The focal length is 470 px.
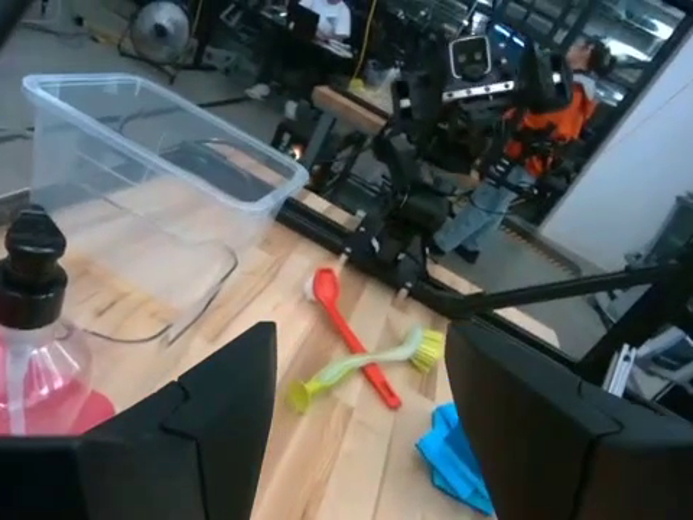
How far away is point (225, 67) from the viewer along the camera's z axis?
4525mm

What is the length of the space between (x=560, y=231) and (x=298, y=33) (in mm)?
2780

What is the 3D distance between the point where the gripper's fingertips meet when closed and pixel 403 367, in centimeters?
48.2

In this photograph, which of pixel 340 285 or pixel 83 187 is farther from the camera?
pixel 340 285

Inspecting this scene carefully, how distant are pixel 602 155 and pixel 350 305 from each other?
150.40 inches

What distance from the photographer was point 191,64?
164.27 inches

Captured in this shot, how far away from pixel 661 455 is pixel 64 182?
0.503 m

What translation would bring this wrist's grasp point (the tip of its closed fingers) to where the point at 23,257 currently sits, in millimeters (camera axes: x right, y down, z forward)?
(-137, -21, 74)

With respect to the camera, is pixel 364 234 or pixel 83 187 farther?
pixel 364 234

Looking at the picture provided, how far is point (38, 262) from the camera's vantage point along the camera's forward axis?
186 millimetres

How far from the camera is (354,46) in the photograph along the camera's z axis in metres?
3.998

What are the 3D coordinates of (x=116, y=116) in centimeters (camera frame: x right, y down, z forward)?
(-27.0, -16.8, 53.2)

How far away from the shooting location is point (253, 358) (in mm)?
83

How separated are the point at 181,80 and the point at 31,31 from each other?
3.609 feet

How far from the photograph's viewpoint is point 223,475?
0.217 feet

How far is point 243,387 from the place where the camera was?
7.5 centimetres

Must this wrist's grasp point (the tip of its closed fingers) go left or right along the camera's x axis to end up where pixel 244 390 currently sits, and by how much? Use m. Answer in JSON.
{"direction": "left", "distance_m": 0.021}

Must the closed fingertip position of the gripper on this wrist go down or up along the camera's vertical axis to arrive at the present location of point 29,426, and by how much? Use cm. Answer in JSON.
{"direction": "down", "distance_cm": 5.9}

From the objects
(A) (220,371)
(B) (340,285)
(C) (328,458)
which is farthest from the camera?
(B) (340,285)

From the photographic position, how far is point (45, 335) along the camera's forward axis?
0.205 metres

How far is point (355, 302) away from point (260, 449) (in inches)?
22.20

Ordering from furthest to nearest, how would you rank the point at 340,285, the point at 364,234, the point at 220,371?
the point at 364,234
the point at 340,285
the point at 220,371

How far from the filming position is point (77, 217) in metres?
0.453

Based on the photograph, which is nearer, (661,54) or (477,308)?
(477,308)

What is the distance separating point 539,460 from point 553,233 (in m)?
4.355

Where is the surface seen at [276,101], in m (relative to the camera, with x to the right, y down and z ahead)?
(-0.673, -1.506, 4.440)

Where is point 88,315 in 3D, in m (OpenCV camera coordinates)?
(-0.235, 0.051, 0.411)
